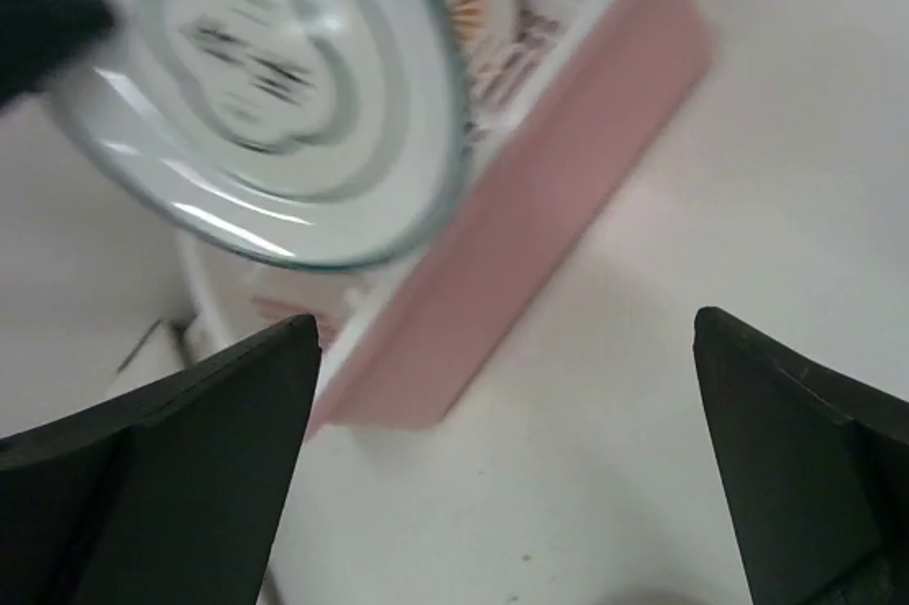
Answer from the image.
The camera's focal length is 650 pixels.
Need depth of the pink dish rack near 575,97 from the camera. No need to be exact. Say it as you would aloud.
forty centimetres
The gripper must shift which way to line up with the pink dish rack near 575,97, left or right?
right
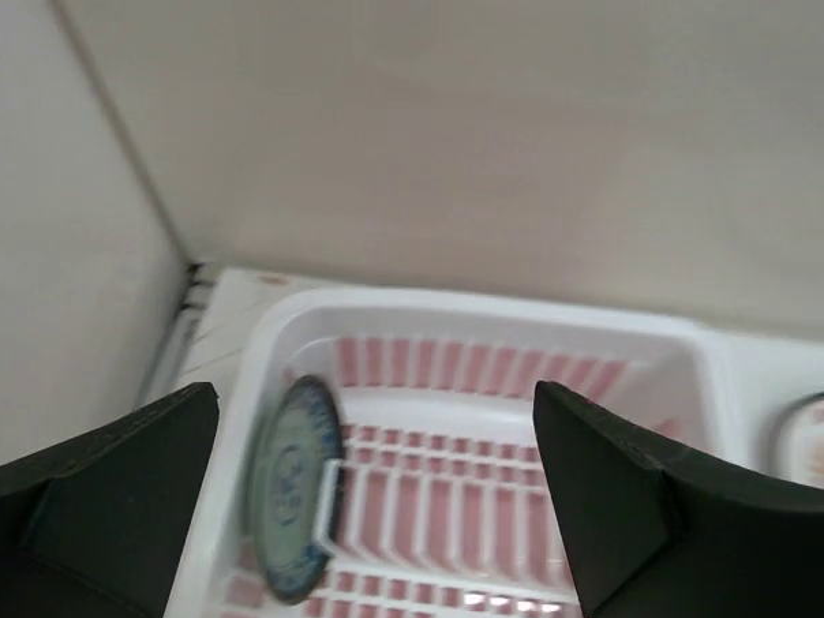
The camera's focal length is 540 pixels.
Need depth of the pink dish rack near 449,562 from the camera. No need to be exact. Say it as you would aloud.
forty centimetres
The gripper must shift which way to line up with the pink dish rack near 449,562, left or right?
right
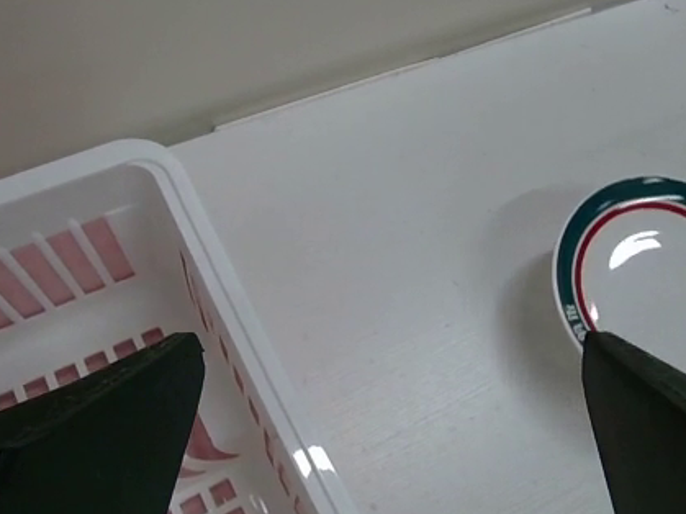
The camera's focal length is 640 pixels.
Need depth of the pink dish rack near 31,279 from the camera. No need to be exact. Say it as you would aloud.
thirty-nine centimetres
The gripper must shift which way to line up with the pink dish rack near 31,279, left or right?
left
